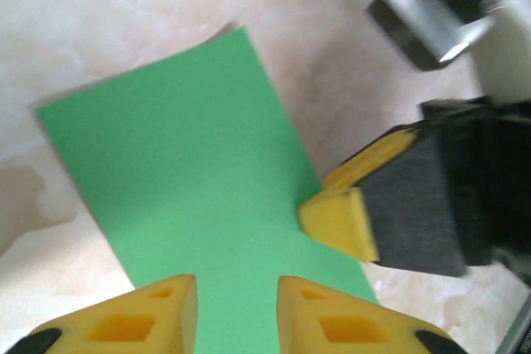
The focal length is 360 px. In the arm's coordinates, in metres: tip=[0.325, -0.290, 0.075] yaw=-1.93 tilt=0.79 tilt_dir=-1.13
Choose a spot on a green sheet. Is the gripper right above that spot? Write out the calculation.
Green sheet: pixel (182, 152)
Spot straight below the gripper: (147, 257)
Gap right in the picture ≈ 0.015 m
Gap up in the picture ≈ 0.043 m
Picture right, in the arm's axes = (cos(yaw), sin(yaw)) = (cos(-1.93), sin(-1.93)) = (-0.352, -0.936)
Picture up, in the arm's axes = (-sin(yaw), cos(yaw)) = (0.936, -0.352)
Move = gap right × picture right + gap up × picture up = 0.015 × (-0.352, -0.936) + 0.043 × (0.936, -0.352) = (0.035, -0.029) m
Target = tip + move = (0.325, -0.290) + (0.035, -0.029) = (0.360, -0.319) m
Length of the move = √(0.035² + (-0.029)²) = 0.045 m
Lined up (within 0.02 m)? 0.045 ≥ 0.02, so no
